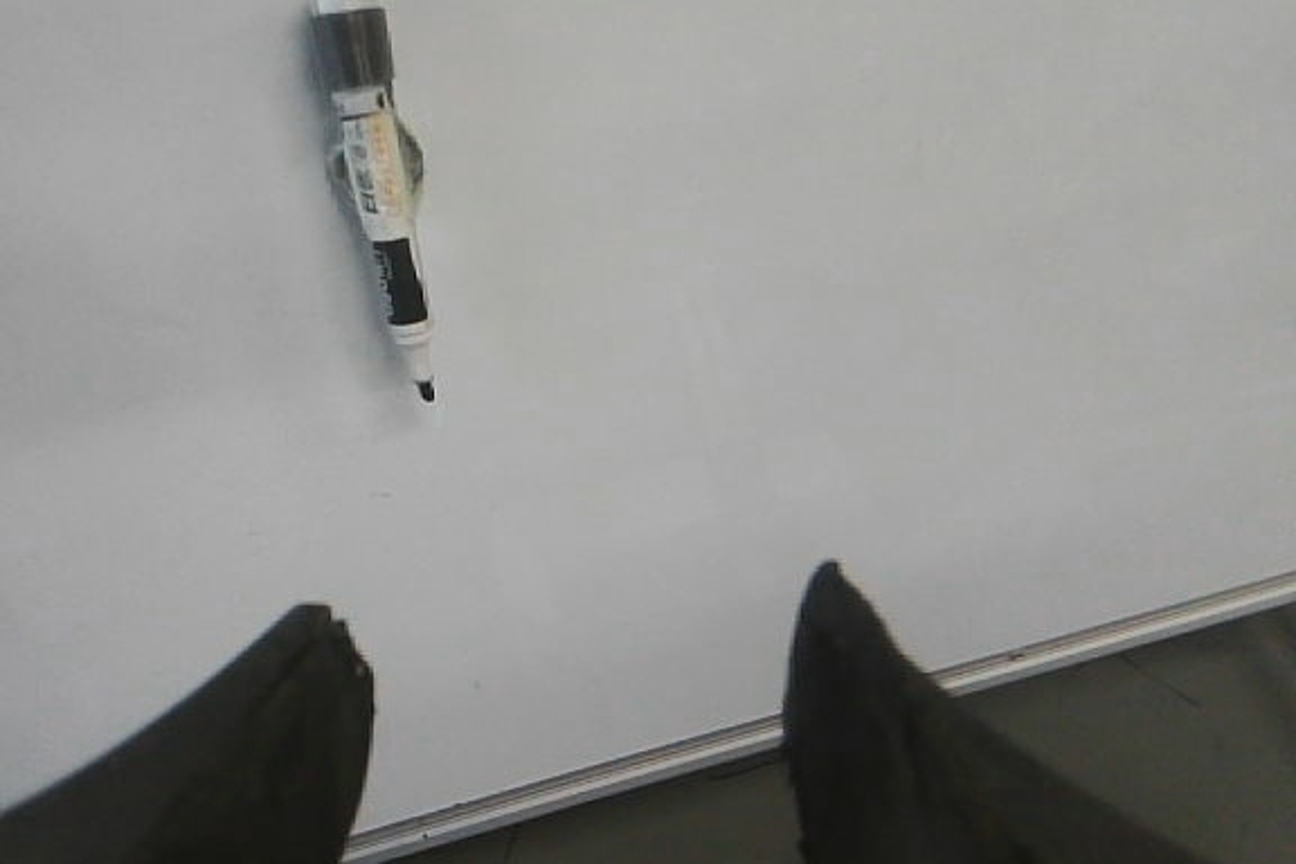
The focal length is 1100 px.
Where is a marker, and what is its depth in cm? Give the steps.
Position in the image: (354, 43)
Edge pixels: (350, 189), (410, 179)
Size in the image = sqrt((410 - 350)^2 + (189 - 179)^2) = 61 px
Actual size: about 1.9 cm
Distance = focal length * actual size / size in the image = 1100 * 1.9 / 61 = 34.3 cm
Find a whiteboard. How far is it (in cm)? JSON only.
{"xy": [878, 257], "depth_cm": 41.6}
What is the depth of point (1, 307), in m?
0.357
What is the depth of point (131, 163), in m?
0.348
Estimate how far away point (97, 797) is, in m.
0.079
